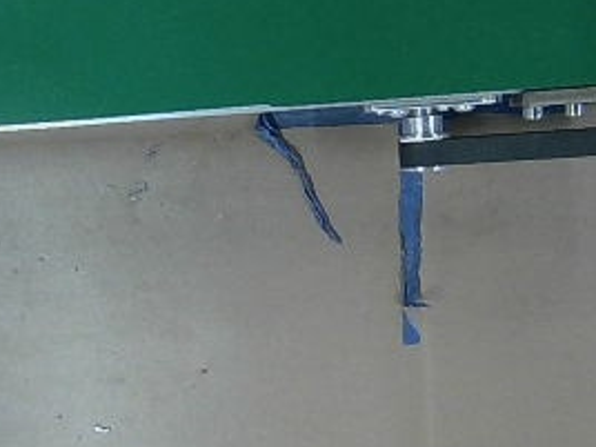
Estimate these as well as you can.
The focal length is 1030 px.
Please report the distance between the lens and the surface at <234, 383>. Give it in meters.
0.456
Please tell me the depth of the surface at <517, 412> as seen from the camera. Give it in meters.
0.455
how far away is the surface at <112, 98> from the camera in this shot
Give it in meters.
0.372
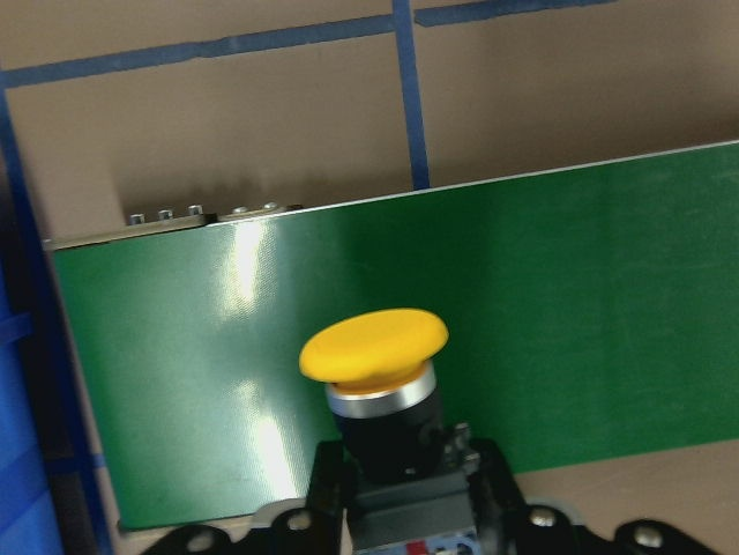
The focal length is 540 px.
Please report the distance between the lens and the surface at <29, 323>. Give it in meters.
0.326
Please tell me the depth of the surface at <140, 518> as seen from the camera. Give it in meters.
0.282
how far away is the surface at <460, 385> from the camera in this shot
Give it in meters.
0.274
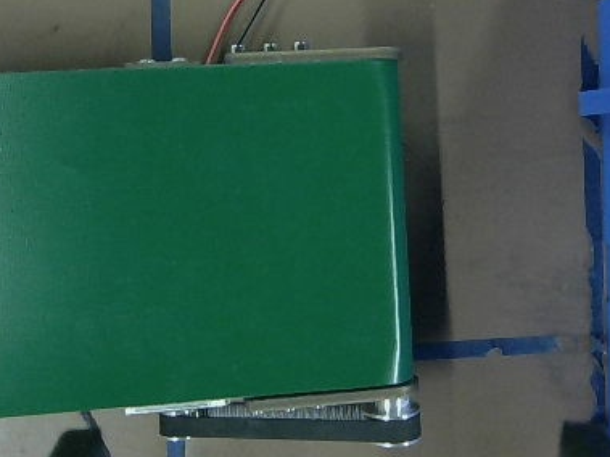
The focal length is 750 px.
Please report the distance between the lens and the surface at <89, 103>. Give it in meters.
0.322
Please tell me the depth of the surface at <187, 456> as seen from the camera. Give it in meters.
0.414
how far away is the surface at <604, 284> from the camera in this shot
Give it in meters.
0.434
